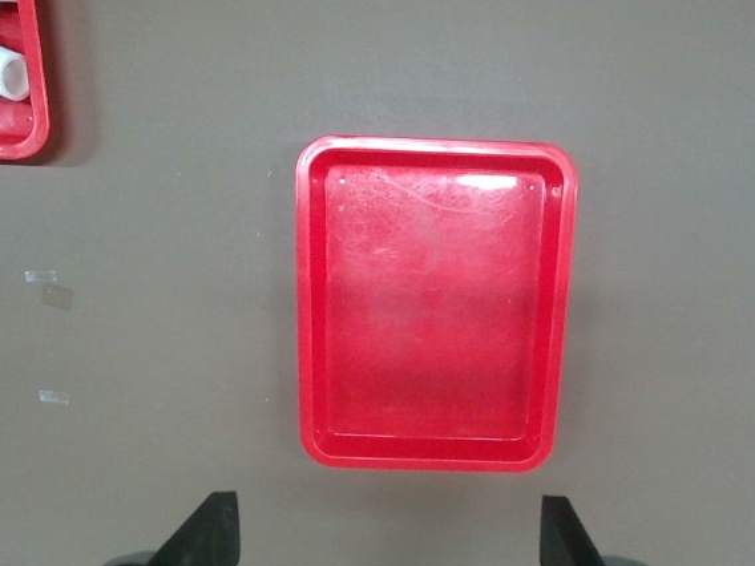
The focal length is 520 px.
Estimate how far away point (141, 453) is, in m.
0.568
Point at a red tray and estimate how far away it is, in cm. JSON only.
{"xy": [435, 241], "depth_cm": 51.9}
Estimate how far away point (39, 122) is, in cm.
46.5
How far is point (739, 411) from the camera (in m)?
0.561
